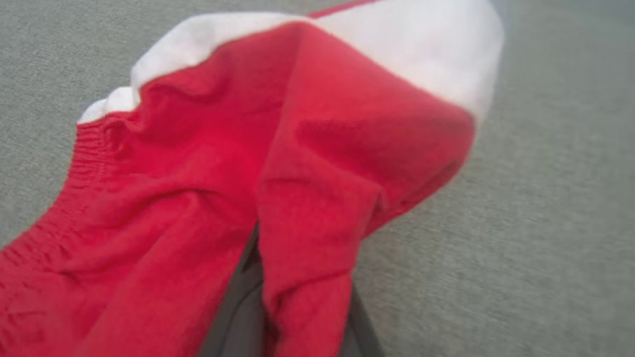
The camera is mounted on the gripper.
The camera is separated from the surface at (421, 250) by 5.8 inches.
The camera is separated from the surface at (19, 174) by 7.0 inches.
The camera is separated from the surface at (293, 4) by 9.7 inches.
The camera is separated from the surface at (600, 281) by 5.6 inches.
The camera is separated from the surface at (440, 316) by 5.3 inches.
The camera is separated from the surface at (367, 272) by 5.7 inches.
